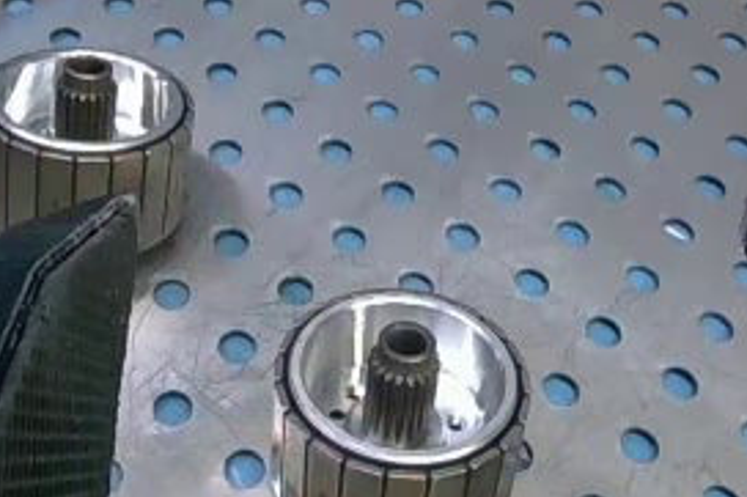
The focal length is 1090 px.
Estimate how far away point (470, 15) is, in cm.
24.7
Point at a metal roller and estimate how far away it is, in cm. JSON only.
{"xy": [399, 388], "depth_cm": 14.8}
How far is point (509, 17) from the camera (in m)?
0.247
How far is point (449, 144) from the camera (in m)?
0.219
